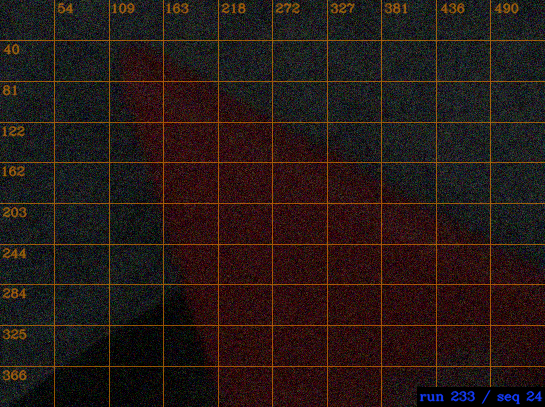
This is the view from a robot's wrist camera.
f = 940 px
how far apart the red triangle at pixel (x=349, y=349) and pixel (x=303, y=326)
0.7cm
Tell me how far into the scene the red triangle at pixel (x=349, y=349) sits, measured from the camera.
11.5cm
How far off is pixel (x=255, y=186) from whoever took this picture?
10.2cm
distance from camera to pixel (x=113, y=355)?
11.2cm
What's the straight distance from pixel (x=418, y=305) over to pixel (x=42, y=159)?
4.7cm
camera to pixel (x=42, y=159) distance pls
10.1cm
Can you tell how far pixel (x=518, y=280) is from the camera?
11.3cm
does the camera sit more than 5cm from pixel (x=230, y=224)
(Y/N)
Y
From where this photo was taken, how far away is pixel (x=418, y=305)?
11.2cm
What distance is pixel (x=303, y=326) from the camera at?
11.3cm
